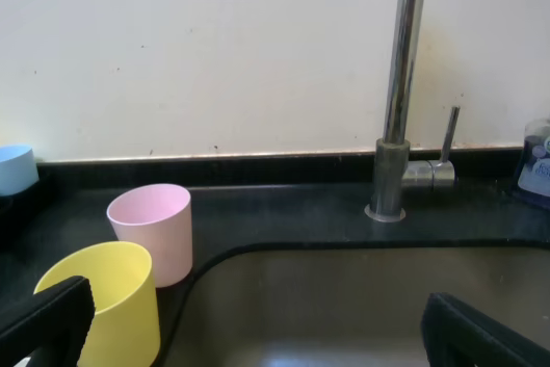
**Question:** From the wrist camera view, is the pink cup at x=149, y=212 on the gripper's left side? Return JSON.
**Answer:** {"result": true}

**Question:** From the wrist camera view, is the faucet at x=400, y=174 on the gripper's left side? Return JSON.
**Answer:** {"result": false}

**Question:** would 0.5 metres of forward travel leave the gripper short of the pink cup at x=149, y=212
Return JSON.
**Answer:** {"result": false}

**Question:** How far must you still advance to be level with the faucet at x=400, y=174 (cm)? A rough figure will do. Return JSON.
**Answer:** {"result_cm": 28}

